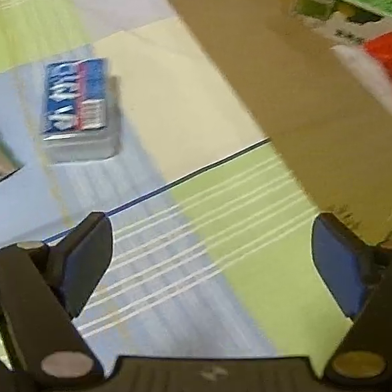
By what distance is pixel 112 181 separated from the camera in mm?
362

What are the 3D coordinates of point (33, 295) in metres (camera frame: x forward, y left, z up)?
(0.084, 0.028, -0.018)

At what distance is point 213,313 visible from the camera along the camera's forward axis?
31.2 centimetres

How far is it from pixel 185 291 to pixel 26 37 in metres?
0.29

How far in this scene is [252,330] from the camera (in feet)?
1.00

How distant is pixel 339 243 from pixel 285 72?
0.22 m

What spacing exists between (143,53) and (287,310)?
25.7cm

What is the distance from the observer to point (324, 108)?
0.948ft

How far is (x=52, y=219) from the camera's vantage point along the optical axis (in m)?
0.34

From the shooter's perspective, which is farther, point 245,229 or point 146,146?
point 146,146

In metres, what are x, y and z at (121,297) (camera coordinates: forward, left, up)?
(0.317, 0.048, -0.067)

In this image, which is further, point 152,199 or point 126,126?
point 126,126

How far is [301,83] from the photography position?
0.30 metres

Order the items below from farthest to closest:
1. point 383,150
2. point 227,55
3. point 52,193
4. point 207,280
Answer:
point 227,55 → point 52,193 → point 207,280 → point 383,150

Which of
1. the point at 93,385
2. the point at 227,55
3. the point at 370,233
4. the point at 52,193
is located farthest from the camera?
the point at 227,55

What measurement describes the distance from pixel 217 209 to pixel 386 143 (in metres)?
0.14

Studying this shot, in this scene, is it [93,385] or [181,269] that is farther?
[181,269]

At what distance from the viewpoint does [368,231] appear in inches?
11.74

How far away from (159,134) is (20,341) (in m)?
0.32

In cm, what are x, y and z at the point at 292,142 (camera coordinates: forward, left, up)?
(34.7, -6.9, 3.7)

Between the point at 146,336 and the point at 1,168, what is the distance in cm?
16.4

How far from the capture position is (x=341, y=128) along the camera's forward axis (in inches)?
11.00

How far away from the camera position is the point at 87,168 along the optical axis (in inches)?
14.45
